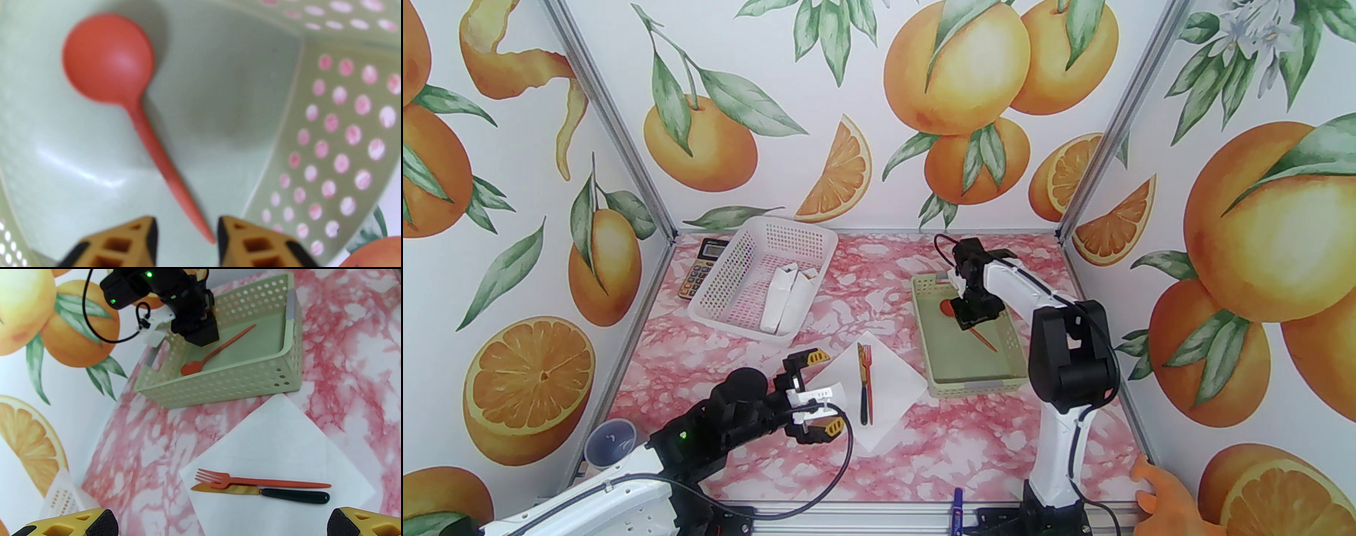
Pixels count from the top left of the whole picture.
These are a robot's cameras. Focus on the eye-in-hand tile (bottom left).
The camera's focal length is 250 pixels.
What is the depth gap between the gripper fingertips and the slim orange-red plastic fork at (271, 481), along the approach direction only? Roughly 14.3 cm ahead of the tips.
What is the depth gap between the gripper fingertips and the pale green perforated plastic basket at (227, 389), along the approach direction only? Roughly 27.2 cm ahead of the tips.
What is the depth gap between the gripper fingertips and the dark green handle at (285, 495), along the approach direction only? Roughly 11.7 cm ahead of the tips.
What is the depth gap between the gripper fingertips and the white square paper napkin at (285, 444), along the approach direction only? Roughly 18.1 cm ahead of the tips.
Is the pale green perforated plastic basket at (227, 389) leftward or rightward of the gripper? I'm going with right.
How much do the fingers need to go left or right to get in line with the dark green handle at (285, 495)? Probably 8.3 cm right.
